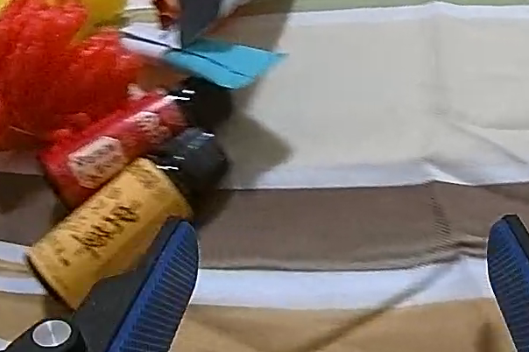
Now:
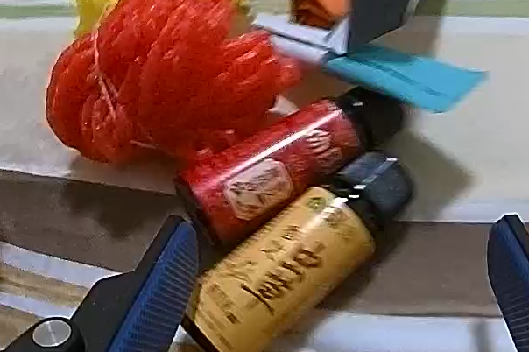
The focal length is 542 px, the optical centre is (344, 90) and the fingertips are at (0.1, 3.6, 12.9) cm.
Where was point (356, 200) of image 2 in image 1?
[175, 170]
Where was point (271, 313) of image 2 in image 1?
[98, 259]
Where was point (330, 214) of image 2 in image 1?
[144, 177]
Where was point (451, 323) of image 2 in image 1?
[256, 274]
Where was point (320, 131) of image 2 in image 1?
[151, 113]
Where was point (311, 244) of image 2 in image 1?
[129, 202]
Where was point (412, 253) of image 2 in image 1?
[231, 216]
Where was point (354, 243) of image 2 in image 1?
[166, 202]
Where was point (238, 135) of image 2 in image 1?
[91, 119]
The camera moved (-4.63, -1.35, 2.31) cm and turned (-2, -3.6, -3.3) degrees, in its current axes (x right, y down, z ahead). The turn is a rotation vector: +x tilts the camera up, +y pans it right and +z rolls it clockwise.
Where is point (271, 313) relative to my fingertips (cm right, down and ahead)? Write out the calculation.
Match in image 1: (98, 259)
Lens distortion: too large to triangulate
Depth ≈ 11.9 cm
Right of the camera ≈ -1.7 cm
Down from the camera ≈ 5.3 cm
Offset = (right, down, depth) - fingertips = (-1.7, 5.3, 11.9) - (0.1, 3.6, 12.9) = (-1.8, 1.7, -1.0) cm
Between the fingers? maybe
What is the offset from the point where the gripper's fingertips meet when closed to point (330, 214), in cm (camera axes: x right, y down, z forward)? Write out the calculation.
Match in image 1: (144, 177)
Lens distortion: too large to triangulate
Depth ≈ 13.1 cm
Right of the camera = (x - centre x) × depth / focal length = (330 - 344) × 13.1 / 542 = -0.3 cm
Down from the camera = (y - centre y) × depth / focal length = (214 - 90) × 13.1 / 542 = 3.0 cm
Offset = (right, down, depth) - fingertips = (-0.3, 3.0, 13.1) - (0.1, 3.6, 12.9) = (-0.4, -0.6, 0.2) cm
Between the fingers? yes
